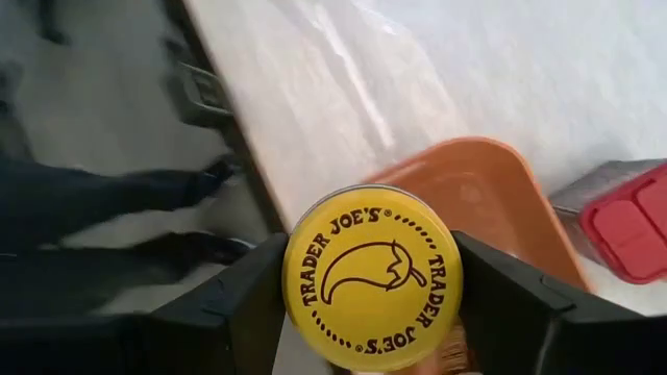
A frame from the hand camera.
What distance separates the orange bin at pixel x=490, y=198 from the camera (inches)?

The depth is 10.3 inches.

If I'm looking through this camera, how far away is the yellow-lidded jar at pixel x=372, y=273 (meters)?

I'd estimate 0.088 meters.

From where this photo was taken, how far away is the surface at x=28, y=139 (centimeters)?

That's 163.8 centimeters.

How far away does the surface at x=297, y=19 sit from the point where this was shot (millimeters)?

The surface at x=297, y=19 sits about 311 millimeters away.

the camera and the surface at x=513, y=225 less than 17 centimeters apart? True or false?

False.

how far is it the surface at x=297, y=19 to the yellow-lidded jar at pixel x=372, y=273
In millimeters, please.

Estimated: 289 millimeters.

